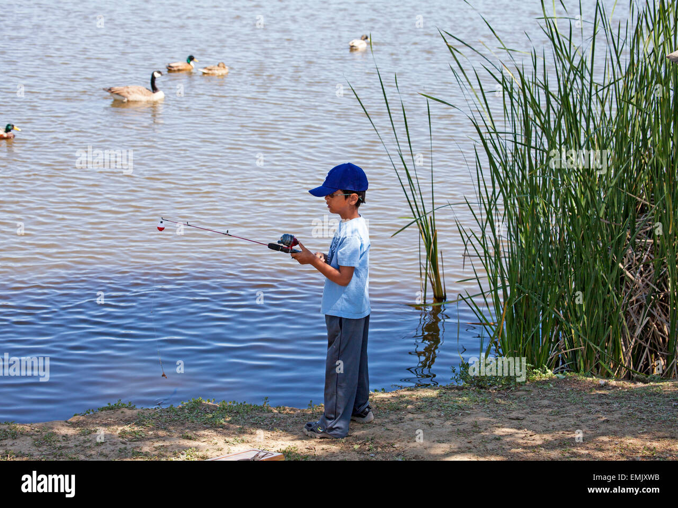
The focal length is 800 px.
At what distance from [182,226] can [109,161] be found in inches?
133

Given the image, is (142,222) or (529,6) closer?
(142,222)

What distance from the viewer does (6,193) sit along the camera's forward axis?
11.0 metres

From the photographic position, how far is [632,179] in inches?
213

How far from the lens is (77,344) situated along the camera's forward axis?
674 centimetres

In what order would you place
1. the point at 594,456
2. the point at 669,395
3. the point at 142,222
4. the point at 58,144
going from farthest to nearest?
the point at 58,144, the point at 142,222, the point at 669,395, the point at 594,456

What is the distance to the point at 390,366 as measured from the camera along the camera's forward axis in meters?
6.57

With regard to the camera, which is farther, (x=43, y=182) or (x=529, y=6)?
(x=529, y=6)

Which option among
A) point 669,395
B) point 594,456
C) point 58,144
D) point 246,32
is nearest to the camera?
point 594,456

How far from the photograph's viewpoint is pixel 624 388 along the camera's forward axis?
5.16 m

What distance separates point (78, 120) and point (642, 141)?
1168 cm

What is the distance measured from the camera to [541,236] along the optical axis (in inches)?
214

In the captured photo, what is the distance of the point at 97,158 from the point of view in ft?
41.4

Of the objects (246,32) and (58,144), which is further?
(246,32)

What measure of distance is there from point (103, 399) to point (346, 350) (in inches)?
90.3

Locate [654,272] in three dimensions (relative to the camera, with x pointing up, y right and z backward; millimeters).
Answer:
(-125, 2088, -5301)

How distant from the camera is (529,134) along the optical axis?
5.27m

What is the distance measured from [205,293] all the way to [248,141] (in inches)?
238

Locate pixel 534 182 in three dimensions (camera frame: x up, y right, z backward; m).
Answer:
(0.47, 1.27, -5.23)

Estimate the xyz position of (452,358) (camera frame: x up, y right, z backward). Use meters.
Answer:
(-0.88, 0.96, -6.77)

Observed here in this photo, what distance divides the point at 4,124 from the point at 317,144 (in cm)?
577

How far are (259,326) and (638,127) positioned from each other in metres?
3.65

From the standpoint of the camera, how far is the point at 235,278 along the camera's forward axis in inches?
330
